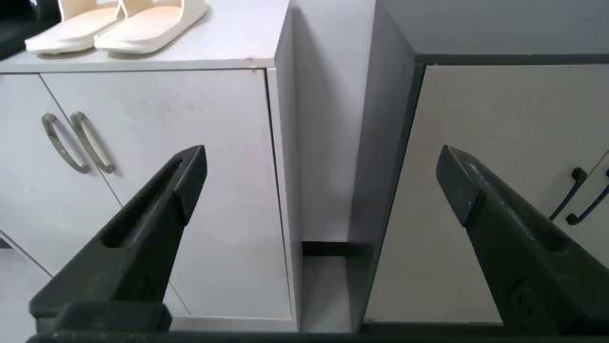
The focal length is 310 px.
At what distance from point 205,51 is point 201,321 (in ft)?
2.71

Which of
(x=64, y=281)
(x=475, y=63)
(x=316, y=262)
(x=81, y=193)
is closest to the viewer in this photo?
(x=64, y=281)

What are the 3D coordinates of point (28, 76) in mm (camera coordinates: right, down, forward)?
(-353, -121, 395)

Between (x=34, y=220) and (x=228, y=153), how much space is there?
1.653ft

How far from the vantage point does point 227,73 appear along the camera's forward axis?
0.39 m

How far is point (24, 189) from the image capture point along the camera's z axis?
0.57 meters

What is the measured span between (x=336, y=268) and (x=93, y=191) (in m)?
0.74

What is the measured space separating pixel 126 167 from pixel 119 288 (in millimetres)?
515

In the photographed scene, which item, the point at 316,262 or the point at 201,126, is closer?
the point at 201,126

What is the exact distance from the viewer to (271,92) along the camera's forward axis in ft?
1.34

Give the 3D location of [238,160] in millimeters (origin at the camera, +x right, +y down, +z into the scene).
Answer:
(-102, -16, 492)

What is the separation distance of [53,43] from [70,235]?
0.51 m

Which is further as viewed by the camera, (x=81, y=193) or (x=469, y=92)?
(x=81, y=193)

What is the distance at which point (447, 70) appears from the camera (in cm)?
36.6

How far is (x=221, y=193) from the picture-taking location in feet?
1.82

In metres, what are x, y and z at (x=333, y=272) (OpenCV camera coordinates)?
(0.101, 0.336, 1.030)

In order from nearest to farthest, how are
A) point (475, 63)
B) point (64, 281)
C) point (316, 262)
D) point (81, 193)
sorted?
1. point (64, 281)
2. point (475, 63)
3. point (81, 193)
4. point (316, 262)

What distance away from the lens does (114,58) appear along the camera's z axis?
1.249 ft

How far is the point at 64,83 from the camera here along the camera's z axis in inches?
15.76

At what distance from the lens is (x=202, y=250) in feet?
2.34

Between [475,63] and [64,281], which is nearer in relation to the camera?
[64,281]

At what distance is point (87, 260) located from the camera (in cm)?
7.1

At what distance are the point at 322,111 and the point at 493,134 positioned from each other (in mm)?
372
